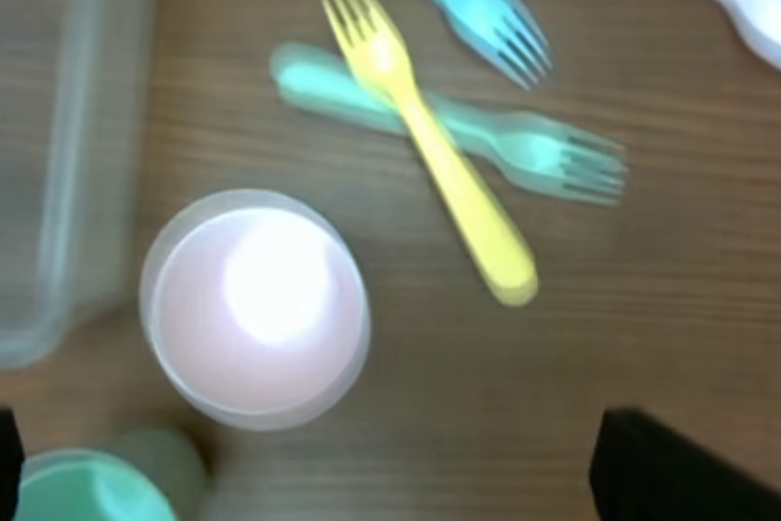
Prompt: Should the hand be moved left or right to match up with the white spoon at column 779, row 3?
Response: right

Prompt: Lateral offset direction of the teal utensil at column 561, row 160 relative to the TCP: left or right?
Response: right

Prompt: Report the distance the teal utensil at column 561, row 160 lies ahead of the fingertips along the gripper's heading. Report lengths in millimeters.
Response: 211 mm

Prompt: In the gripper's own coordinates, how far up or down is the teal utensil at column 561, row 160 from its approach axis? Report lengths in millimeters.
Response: down 40 mm

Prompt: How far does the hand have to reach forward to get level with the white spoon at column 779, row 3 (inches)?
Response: 9 in

